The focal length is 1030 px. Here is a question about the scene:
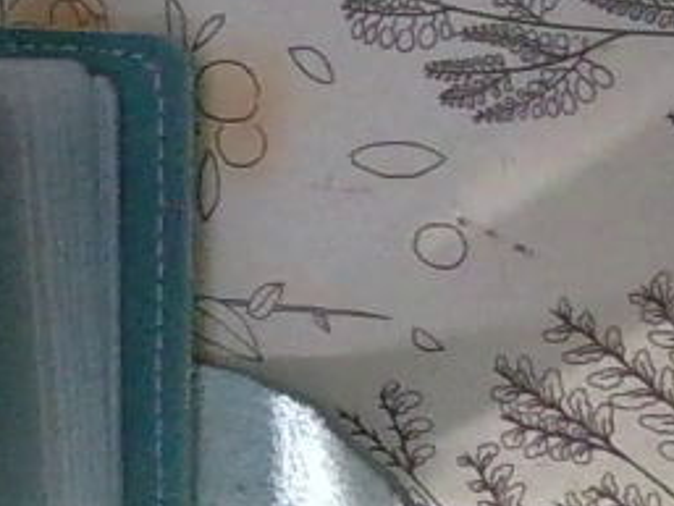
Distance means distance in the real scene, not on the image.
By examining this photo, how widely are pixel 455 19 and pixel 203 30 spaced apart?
0.03 m

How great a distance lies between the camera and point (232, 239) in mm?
130

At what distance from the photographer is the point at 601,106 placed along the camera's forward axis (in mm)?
108

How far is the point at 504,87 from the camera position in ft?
0.37

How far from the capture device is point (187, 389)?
131 millimetres

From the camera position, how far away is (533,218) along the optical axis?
114 mm

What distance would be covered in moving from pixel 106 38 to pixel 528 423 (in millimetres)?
69

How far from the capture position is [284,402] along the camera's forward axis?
130mm

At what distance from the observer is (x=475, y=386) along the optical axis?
0.12 m

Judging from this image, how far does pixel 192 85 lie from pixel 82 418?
4.2cm

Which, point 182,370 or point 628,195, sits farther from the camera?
point 182,370

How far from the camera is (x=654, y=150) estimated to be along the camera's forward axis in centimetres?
10.7

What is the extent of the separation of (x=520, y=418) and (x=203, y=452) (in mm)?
42

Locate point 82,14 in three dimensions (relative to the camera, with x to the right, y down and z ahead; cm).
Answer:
(-3.2, -3.0, 13.1)

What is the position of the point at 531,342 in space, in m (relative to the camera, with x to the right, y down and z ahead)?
(0.022, 0.010, 0.117)

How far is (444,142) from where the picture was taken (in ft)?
0.38

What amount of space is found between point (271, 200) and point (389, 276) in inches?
0.69

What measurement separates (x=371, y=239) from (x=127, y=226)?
0.03 metres

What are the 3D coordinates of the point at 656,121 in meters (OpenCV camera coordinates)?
(0.034, -0.014, 0.106)
